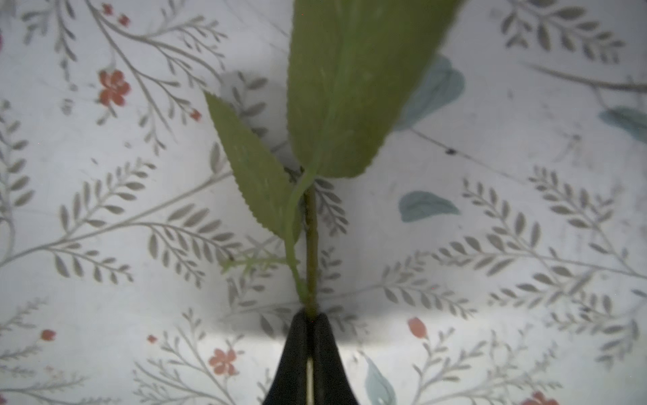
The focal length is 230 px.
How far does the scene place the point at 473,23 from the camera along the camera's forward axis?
0.079 metres

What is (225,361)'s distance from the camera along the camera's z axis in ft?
0.329

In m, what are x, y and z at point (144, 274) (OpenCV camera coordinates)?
(-0.071, 0.031, 0.096)

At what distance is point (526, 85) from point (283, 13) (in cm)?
9.0

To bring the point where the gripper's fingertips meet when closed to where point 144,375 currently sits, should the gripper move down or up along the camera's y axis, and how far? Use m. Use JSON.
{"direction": "down", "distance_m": 0.025}

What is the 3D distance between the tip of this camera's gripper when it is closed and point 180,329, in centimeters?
5.7

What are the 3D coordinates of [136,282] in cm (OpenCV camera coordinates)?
(-7.4, 3.4, 9.7)

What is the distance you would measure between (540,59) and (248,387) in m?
0.168

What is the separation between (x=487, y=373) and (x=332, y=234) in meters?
0.087

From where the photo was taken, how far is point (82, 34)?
0.276 ft

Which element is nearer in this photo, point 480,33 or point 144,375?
point 480,33

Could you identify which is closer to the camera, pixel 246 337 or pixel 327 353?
pixel 327 353

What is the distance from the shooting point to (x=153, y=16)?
0.271 feet

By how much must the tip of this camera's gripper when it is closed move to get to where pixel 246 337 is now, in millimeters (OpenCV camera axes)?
(-27, 6, 4)

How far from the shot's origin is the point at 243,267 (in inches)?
3.70

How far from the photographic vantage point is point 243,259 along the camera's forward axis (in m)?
0.094

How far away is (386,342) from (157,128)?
124 millimetres

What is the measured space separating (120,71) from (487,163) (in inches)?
5.61

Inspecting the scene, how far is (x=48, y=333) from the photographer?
0.102 m

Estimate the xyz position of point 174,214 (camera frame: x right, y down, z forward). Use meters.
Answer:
(-0.056, 0.007, 0.092)

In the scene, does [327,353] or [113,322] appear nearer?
[327,353]

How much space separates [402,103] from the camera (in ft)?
0.269

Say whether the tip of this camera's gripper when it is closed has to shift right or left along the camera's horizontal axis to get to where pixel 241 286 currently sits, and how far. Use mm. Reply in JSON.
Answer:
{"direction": "left", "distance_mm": 29}

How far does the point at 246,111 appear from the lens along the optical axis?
0.281ft

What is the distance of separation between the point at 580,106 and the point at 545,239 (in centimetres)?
4.7
